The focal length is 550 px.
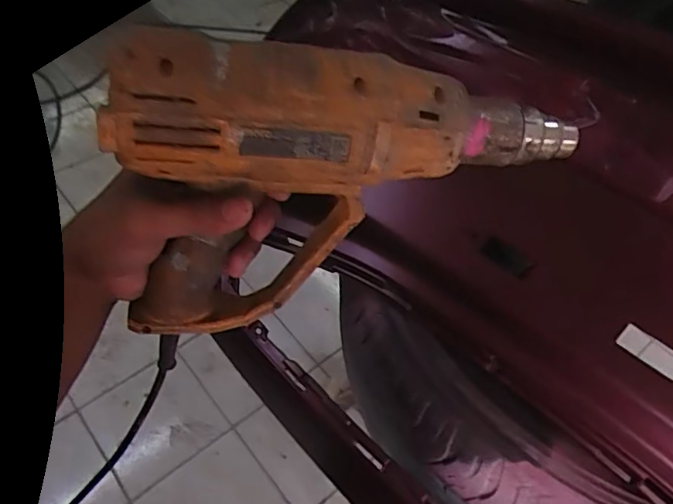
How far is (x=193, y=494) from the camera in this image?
1.455 metres

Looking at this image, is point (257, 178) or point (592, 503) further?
point (592, 503)

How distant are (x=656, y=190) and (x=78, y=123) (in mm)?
2344

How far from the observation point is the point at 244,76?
26.2 centimetres

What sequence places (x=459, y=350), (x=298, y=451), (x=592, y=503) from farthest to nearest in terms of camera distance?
(x=298, y=451)
(x=459, y=350)
(x=592, y=503)

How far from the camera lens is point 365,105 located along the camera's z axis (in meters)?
0.267

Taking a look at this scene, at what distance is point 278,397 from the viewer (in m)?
0.594

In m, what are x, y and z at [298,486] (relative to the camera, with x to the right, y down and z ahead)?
(-0.102, 0.623, 1.463)

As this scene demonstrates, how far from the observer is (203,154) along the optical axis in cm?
26.7

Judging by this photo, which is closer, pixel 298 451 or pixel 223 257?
pixel 223 257

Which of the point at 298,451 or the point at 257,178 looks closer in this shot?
the point at 257,178

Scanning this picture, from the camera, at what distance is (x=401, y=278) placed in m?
0.544

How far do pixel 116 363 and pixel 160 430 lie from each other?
266 mm

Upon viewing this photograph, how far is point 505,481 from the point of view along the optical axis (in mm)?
469

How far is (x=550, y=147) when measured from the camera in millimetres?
332

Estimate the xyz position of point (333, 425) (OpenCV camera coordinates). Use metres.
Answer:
(-0.003, 0.173, 0.550)

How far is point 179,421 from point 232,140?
145.6cm

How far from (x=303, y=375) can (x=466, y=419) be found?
18.1cm

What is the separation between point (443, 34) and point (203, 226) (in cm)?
49.3

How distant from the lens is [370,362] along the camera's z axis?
592mm

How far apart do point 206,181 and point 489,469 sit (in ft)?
1.158

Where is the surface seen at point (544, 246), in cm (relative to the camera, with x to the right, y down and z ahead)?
(22.2, -0.5, 59.0)

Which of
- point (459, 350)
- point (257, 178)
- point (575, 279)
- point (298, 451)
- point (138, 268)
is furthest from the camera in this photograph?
point (298, 451)
